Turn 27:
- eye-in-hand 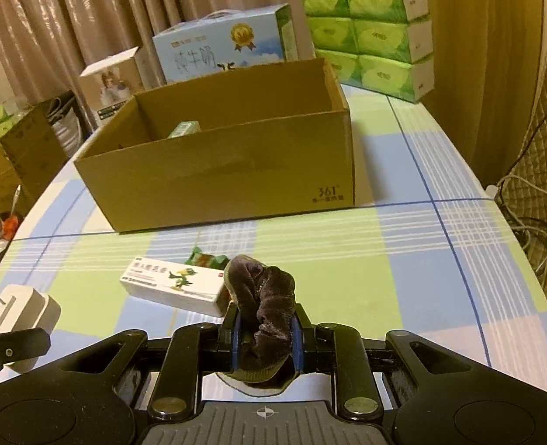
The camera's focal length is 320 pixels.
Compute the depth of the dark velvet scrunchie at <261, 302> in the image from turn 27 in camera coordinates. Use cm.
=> 12.3 cm
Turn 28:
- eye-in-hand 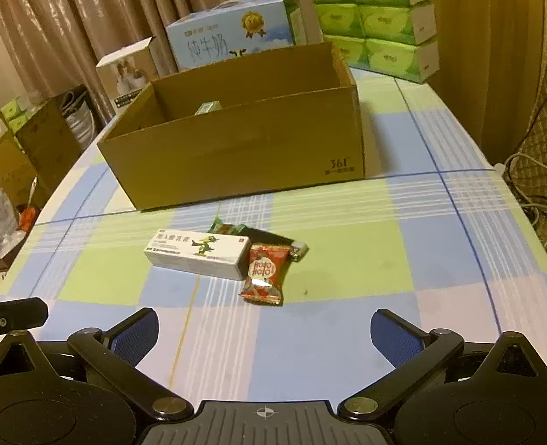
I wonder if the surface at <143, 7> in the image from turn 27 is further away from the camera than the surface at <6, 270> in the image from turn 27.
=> yep
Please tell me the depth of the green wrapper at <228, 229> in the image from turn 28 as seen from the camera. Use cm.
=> 37.8 cm
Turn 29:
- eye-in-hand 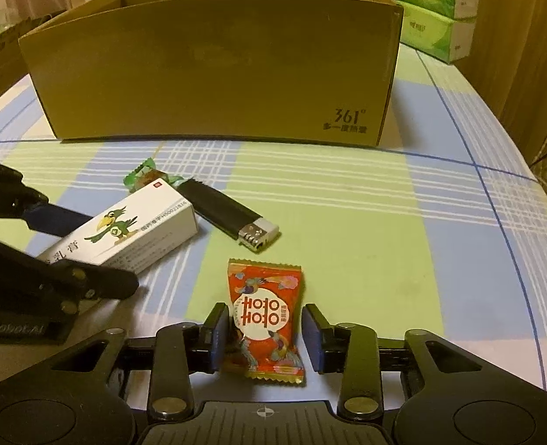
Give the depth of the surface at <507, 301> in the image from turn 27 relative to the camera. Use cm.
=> 25.3 cm
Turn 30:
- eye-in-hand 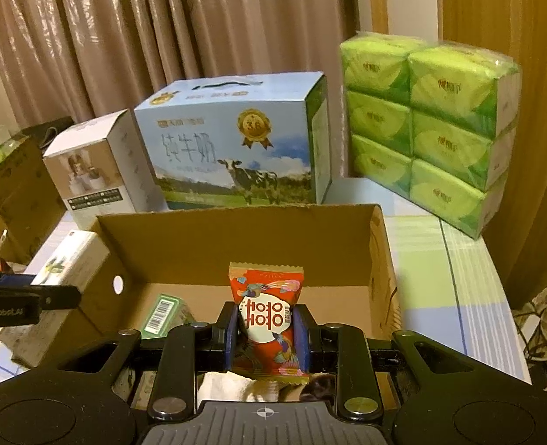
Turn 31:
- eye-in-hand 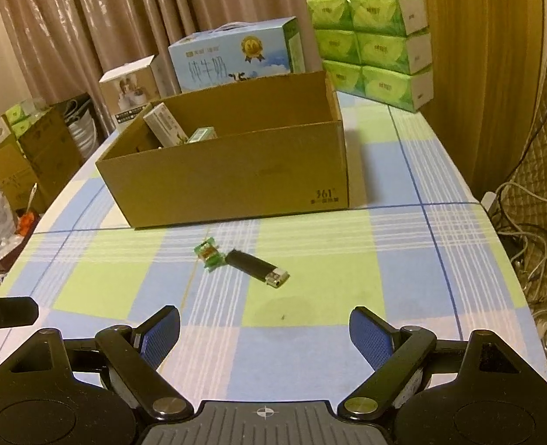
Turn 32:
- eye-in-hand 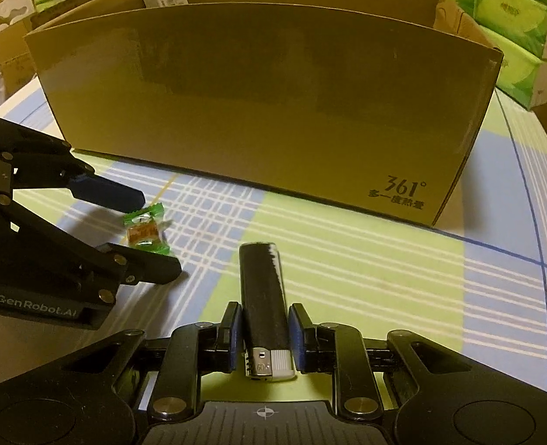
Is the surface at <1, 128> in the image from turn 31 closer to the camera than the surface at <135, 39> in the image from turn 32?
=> nope
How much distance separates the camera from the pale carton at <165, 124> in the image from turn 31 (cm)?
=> 53.2 cm
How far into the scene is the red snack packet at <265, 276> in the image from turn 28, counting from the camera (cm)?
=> 31.3 cm
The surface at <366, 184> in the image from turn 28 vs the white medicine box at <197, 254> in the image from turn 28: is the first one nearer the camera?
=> nope
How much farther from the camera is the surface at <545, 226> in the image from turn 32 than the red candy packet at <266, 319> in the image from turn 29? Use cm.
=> 7.2 cm
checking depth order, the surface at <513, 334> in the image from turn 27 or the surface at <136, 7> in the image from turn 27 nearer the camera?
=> the surface at <513, 334> in the image from turn 27
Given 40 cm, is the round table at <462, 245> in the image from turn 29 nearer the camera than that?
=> yep
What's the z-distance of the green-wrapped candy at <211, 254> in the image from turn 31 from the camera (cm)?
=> 39.5 cm
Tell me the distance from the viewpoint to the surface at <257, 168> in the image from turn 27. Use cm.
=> 35.3 cm
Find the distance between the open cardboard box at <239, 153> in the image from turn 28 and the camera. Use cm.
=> 38.6 cm
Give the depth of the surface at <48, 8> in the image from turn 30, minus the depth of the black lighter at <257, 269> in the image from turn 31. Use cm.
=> 61.9 cm
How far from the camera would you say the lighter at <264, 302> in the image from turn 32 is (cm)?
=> 14.3 cm
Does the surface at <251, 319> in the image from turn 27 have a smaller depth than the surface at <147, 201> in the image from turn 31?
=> yep
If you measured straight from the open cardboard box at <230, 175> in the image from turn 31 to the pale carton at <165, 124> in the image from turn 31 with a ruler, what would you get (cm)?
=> 21.8 cm
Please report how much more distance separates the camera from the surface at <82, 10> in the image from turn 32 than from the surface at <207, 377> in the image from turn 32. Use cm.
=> 8.5 cm
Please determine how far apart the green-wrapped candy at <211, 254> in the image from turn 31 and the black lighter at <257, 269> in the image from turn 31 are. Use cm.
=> 6.5 cm
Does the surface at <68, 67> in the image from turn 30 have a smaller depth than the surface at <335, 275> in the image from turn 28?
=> nope
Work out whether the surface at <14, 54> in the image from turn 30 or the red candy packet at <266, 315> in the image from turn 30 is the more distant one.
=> the surface at <14, 54> in the image from turn 30
